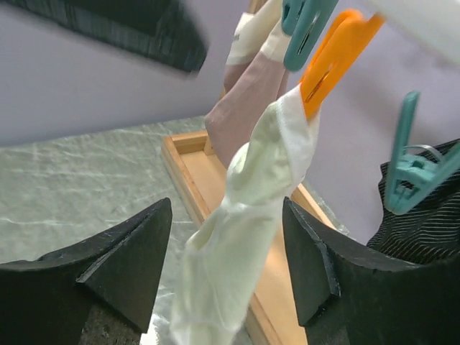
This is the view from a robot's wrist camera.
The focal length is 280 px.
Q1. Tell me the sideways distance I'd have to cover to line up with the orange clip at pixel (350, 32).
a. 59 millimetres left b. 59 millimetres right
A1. b.

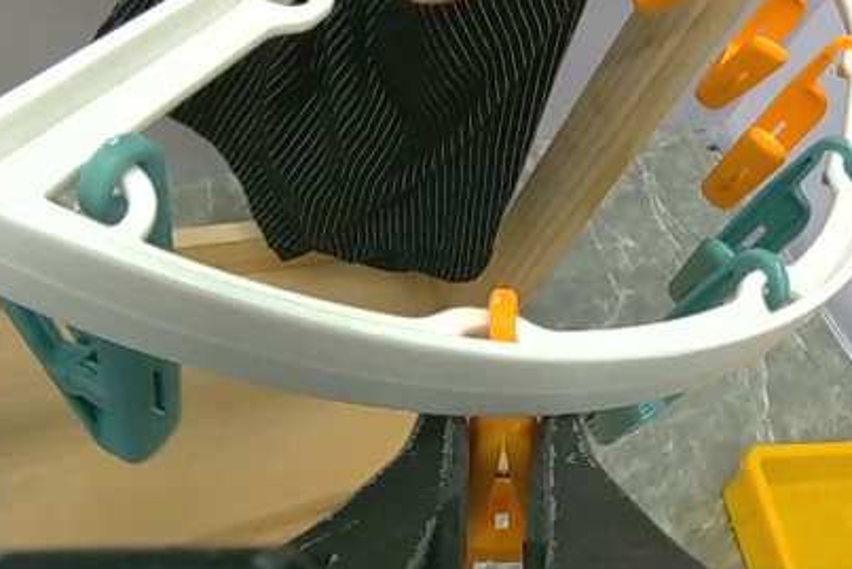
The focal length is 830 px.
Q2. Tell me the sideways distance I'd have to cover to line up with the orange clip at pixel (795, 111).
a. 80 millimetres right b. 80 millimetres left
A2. a.

